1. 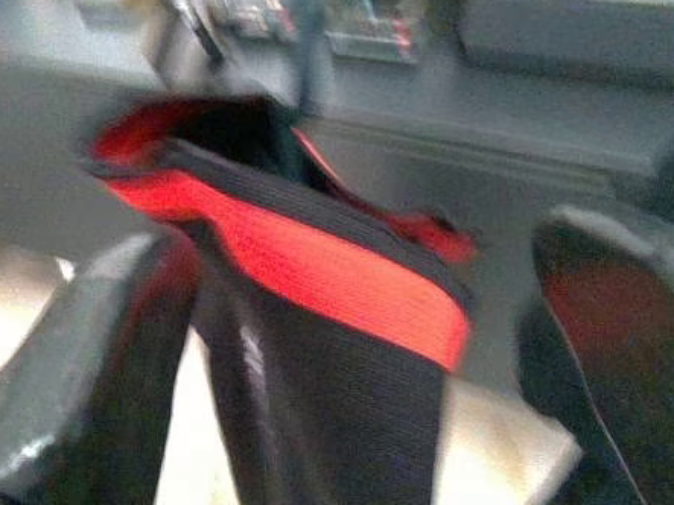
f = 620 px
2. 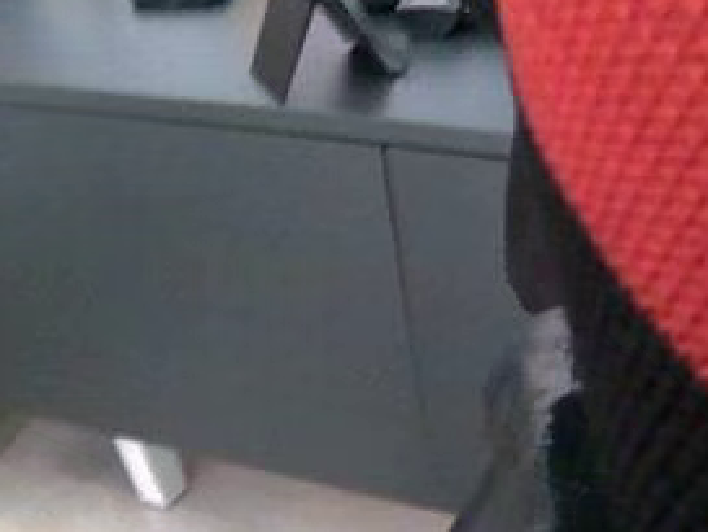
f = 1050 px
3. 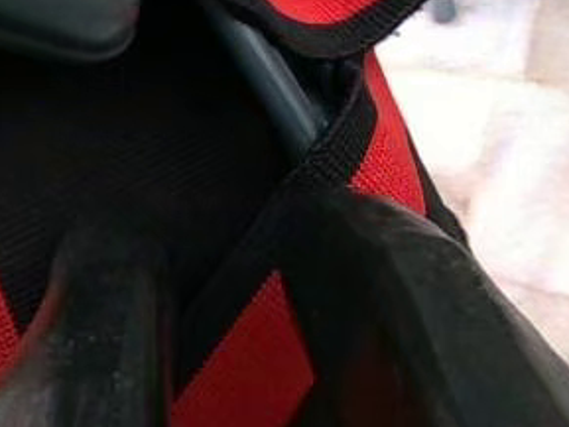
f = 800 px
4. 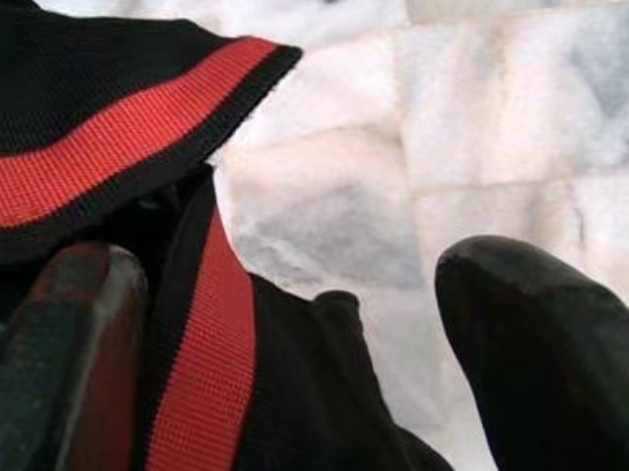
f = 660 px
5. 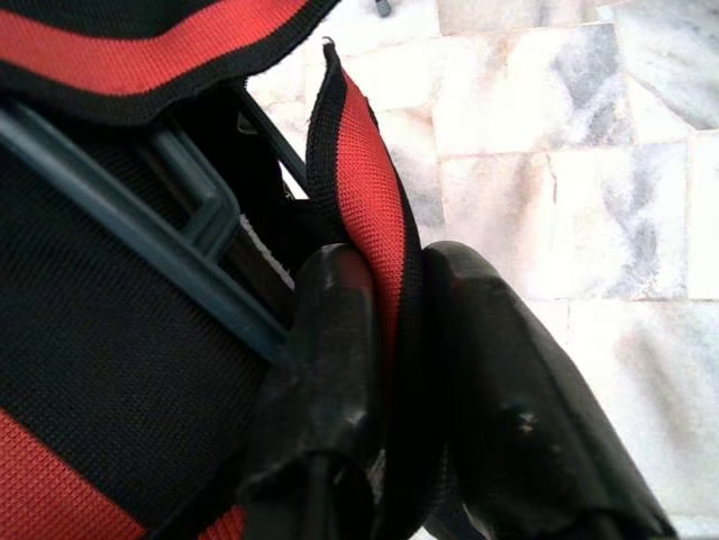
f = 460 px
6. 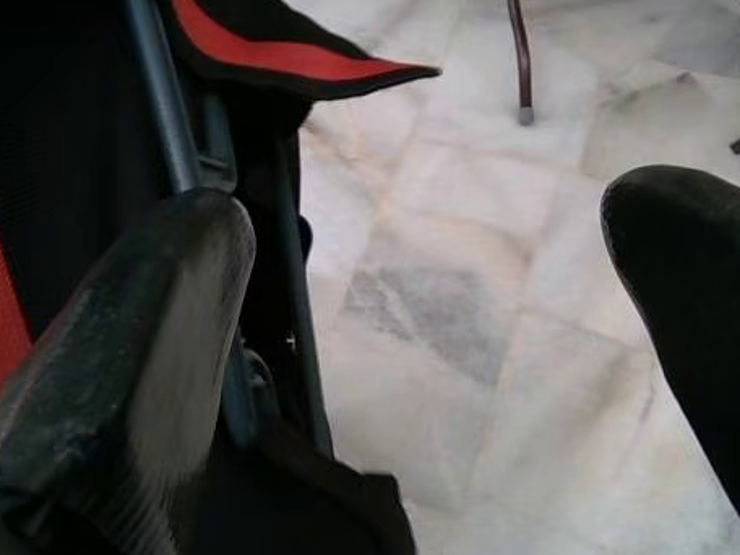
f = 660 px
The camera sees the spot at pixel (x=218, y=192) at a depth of 95mm.
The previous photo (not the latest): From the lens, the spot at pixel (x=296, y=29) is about 102mm away.
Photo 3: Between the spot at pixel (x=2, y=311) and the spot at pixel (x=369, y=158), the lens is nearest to the spot at pixel (x=2, y=311).
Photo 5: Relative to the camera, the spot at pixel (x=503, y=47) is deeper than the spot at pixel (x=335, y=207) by 797mm.
